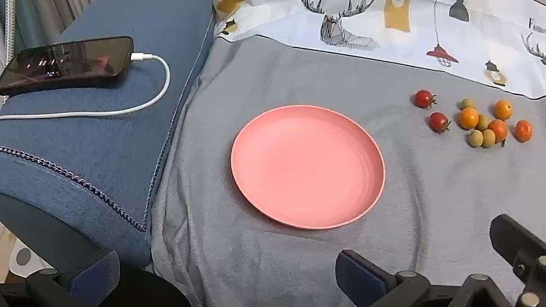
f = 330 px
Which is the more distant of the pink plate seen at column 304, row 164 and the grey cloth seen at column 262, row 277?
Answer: the pink plate
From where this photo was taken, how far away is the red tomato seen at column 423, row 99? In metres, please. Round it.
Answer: approximately 0.49 m
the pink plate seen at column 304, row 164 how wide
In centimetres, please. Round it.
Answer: approximately 20 cm
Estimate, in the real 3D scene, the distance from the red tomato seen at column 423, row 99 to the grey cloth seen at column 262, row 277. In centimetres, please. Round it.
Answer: approximately 41 cm
